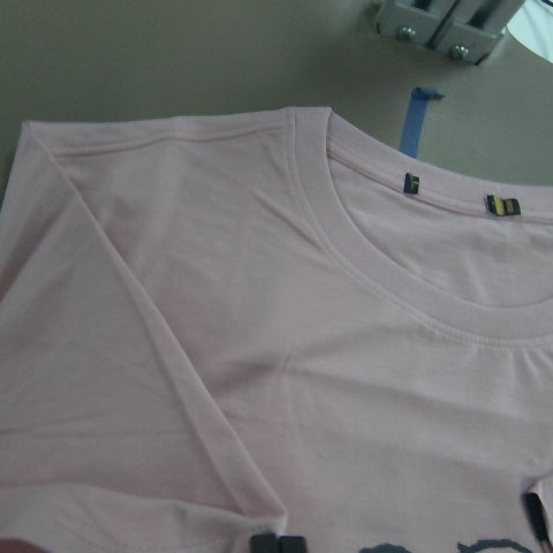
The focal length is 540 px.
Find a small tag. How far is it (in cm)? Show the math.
Location: (500, 206)
Edge pixels: (486, 205), (519, 205)
Apparent size = 519 - 486 = 33 px
Physical size: about 1.8 cm
Depth = focal length * physical size / apparent size = 540 * 1.8 / 33 = 29.5 cm
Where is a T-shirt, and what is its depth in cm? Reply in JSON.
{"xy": [247, 325], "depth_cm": 23.9}
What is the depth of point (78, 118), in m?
0.263
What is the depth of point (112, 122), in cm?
26.4
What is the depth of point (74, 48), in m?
0.277
